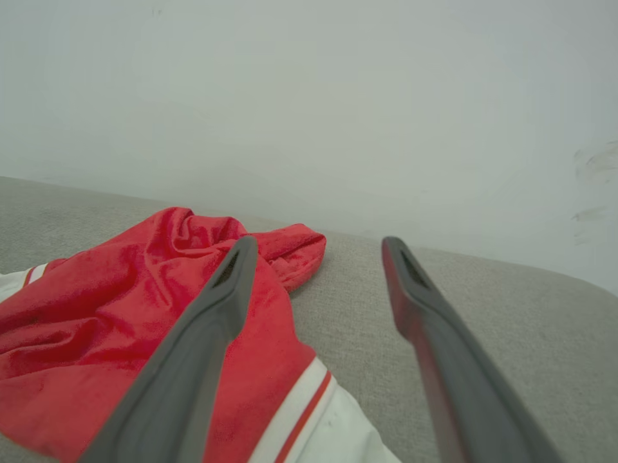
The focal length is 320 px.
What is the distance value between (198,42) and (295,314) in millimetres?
496

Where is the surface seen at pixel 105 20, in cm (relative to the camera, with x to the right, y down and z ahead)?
(-35.9, -37.3, 53.7)

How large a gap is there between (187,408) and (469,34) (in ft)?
1.808

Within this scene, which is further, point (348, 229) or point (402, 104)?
point (348, 229)

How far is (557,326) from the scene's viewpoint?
0.292 m

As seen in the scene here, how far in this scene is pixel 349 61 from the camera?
48.4 centimetres

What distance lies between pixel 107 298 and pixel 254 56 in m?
0.442

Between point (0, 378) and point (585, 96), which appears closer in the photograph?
point (0, 378)

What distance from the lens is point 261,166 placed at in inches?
23.51

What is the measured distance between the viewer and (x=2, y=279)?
266 millimetres

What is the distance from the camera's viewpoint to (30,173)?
744 millimetres

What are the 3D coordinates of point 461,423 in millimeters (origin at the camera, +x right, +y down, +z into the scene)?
(28, 35, 56)

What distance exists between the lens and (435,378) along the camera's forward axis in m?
0.067

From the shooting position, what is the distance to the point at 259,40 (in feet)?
1.638

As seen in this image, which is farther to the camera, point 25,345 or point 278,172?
point 278,172

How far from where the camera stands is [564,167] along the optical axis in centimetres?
48.1

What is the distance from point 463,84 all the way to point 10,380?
22.94 inches
